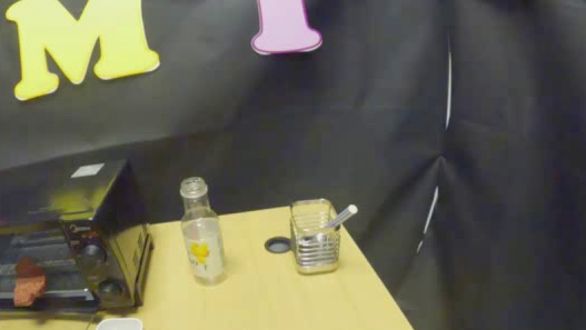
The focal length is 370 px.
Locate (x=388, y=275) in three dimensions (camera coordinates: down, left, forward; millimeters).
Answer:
(385, -316, 1067)

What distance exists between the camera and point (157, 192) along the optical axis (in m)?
0.81

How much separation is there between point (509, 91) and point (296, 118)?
0.51 meters

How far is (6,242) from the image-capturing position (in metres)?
0.53

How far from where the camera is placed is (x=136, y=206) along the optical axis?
0.58 metres

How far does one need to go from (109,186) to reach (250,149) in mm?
403

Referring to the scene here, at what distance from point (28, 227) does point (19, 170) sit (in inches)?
17.88

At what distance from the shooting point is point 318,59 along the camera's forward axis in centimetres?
80.6

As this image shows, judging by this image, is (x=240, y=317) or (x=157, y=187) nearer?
(x=240, y=317)

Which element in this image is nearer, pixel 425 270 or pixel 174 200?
pixel 174 200

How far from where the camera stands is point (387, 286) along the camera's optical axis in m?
1.09

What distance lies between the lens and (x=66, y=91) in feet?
2.23

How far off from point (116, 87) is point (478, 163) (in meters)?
0.88

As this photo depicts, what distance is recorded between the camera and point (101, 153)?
746 millimetres

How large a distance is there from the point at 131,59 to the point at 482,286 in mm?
1059

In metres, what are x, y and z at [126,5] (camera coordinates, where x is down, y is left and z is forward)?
(-0.426, 0.347, 0.662)

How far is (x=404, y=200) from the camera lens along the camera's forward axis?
984 mm

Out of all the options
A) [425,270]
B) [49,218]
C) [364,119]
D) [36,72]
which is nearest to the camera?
[49,218]

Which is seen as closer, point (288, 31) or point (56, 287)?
point (56, 287)

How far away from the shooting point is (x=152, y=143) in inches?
30.38

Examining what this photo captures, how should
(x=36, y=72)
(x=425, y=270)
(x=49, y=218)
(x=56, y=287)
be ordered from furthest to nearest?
(x=425, y=270) → (x=36, y=72) → (x=56, y=287) → (x=49, y=218)

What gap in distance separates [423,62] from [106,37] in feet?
2.51

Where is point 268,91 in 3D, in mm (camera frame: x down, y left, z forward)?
(-191, 51, 801)
